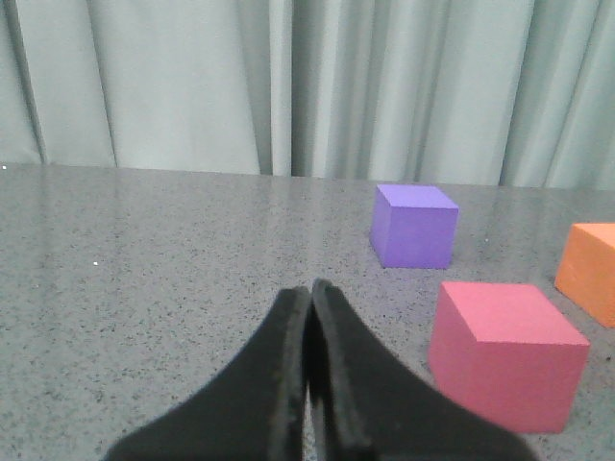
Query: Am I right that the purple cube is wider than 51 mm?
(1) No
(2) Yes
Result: 2
